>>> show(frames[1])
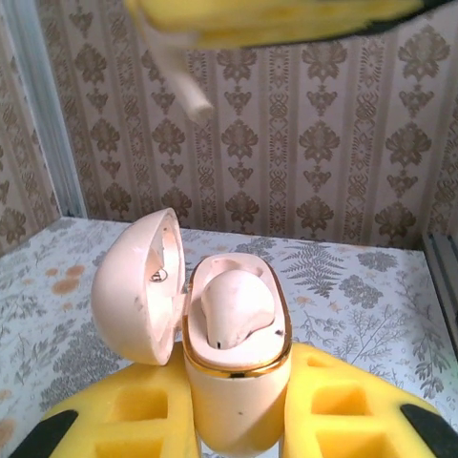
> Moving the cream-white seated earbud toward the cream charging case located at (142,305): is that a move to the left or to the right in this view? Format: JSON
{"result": "left"}
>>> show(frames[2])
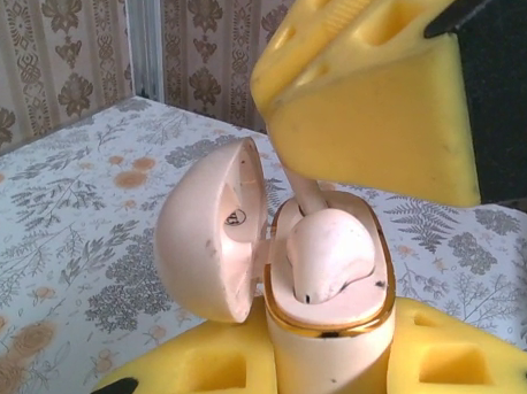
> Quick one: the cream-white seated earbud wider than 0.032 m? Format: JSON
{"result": false}
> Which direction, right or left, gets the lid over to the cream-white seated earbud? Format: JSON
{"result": "right"}
